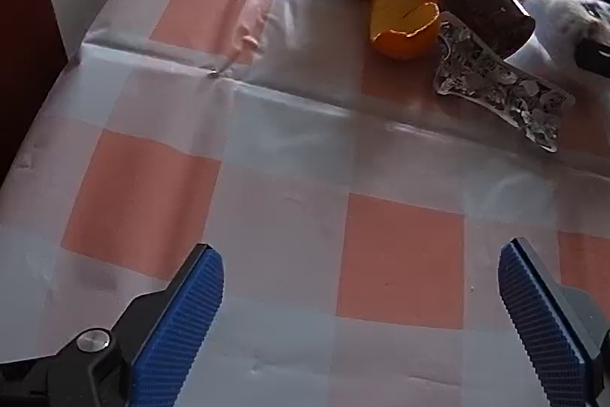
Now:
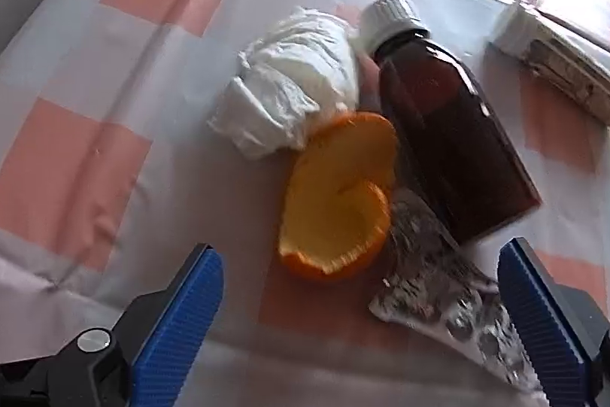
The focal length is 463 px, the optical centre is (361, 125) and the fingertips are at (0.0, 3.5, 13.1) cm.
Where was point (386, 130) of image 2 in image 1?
out of view
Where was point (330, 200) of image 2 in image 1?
[399, 19]
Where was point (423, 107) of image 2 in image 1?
out of view
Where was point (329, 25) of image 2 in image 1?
out of view
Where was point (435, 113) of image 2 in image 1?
out of view
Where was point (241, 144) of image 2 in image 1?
out of view
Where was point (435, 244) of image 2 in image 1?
[471, 50]
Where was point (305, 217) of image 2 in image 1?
[388, 19]
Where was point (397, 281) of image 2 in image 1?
[448, 74]
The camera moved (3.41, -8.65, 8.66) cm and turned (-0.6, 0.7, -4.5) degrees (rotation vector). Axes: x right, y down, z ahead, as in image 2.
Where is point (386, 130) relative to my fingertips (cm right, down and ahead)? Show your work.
Match in image 1: out of view, so can't triangulate
Depth by eye ≈ 16.6 cm
Right of the camera = (x - centre x) × depth / focal length = (386 - 361) × 16.6 / 463 = 0.9 cm
Down from the camera = (y - centre y) × depth / focal length = (130 - 125) × 16.6 / 463 = 0.2 cm
From the fingertips = (right, down, depth) - fingertips = (0.9, 0.2, 16.6) - (0.0, 3.5, 13.1) = (0.9, -3.3, 3.5) cm
Between the fingers? no
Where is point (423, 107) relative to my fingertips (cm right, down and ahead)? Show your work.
Match in image 1: out of view, so can't triangulate
Depth by eye ≈ 18.1 cm
Right of the camera = (x - centre x) × depth / focal length = (423 - 361) × 18.1 / 463 = 2.4 cm
Down from the camera = (y - centre y) × depth / focal length = (107 - 125) × 18.1 / 463 = -0.7 cm
From the fingertips = (right, down, depth) - fingertips = (2.4, -0.7, 18.1) - (0.0, 3.5, 13.1) = (2.4, -4.2, 5.0) cm
Between the fingers? no
